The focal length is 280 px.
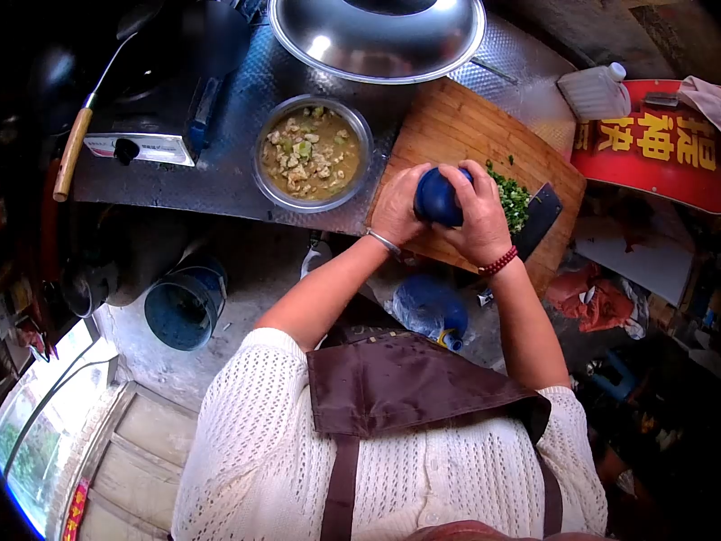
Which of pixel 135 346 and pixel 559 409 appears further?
pixel 135 346

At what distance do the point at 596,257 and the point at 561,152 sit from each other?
1054mm

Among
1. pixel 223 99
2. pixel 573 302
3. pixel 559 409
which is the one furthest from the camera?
pixel 573 302

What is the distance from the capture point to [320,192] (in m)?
0.424

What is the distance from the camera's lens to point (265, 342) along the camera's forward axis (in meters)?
0.269

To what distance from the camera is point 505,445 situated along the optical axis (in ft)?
0.598

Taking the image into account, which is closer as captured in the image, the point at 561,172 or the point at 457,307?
the point at 561,172

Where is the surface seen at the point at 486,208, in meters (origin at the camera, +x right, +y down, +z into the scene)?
(0.159, -0.080, 0.319)

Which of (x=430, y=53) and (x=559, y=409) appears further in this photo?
(x=430, y=53)

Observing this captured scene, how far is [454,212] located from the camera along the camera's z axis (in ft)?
1.143

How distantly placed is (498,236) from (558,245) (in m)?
0.338

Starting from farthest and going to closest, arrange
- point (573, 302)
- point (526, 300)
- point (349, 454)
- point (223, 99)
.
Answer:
1. point (573, 302)
2. point (223, 99)
3. point (526, 300)
4. point (349, 454)

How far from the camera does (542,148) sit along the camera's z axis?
17.64 inches

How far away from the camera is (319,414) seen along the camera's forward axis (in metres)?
0.180

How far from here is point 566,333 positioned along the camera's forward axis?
1.606m

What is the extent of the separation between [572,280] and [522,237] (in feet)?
3.545

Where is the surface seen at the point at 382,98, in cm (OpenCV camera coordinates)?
(3.3, -29.2, 40.3)

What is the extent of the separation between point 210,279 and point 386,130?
2.930 ft

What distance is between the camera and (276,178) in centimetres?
40.4

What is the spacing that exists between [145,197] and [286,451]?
50.3cm

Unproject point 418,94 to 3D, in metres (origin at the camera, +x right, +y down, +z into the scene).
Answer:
(0.096, -0.302, 0.394)

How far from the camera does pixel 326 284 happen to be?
1.143 ft

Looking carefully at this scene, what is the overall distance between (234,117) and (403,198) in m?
0.322
